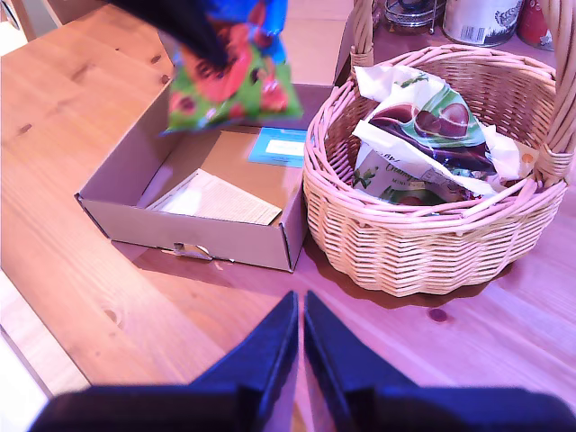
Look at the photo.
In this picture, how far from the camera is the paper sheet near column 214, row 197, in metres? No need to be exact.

0.44

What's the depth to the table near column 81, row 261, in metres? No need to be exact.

0.40

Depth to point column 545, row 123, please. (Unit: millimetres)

327

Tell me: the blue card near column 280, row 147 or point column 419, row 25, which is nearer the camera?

blue card near column 280, row 147

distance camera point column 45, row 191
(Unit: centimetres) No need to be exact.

48

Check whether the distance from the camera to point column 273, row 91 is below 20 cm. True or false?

False.

